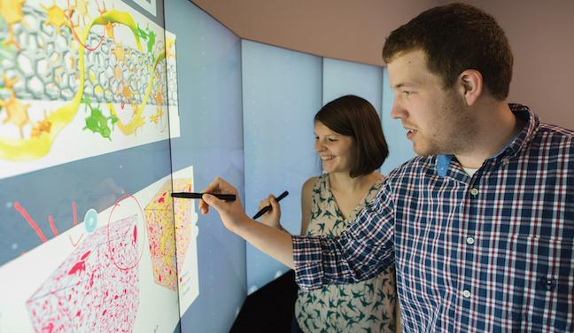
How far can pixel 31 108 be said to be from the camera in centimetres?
61

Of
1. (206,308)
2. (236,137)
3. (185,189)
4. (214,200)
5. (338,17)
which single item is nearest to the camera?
(214,200)

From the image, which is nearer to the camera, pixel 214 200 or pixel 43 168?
pixel 43 168

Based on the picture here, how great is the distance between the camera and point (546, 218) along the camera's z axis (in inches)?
32.0

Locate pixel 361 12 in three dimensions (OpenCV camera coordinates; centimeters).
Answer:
(70, -143, 345)

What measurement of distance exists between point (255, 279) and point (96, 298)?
78.0 inches

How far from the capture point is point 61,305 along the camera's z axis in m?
0.69

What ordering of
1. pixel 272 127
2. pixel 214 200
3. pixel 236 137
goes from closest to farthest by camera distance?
pixel 214 200 < pixel 236 137 < pixel 272 127

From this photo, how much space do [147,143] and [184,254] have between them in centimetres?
53

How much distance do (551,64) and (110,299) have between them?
4804mm

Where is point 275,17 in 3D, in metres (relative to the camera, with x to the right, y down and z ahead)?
(-0.08, -1.01, 2.49)

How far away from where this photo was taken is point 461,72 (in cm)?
85

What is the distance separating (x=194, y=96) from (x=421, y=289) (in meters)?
1.09

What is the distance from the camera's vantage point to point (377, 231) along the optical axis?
1.08 meters

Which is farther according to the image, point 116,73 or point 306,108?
point 306,108

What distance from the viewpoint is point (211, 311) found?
180 cm

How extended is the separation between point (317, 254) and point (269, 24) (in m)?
1.82

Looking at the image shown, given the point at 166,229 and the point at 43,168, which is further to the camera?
the point at 166,229

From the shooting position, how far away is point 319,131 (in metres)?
1.65

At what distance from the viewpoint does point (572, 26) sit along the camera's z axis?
386 centimetres

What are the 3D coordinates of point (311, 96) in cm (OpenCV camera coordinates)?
(20, -57, 305)

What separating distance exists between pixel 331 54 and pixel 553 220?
2.53 metres

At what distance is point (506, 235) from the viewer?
33.3 inches
